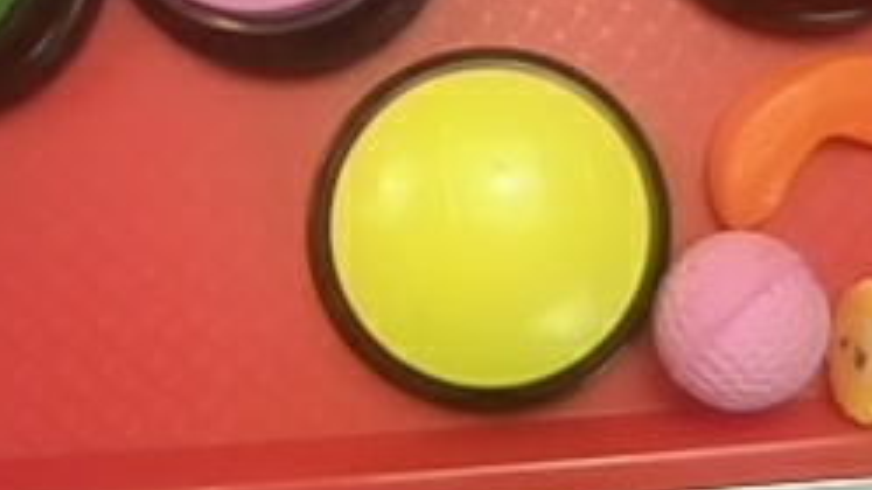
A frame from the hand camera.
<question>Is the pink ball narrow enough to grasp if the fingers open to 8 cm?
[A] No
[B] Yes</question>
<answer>[B]</answer>
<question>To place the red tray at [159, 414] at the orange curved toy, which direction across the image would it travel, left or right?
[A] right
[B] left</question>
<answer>[A]</answer>
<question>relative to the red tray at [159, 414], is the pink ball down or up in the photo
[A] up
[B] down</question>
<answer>[A]</answer>
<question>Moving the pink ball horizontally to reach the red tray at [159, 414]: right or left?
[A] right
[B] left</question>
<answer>[B]</answer>
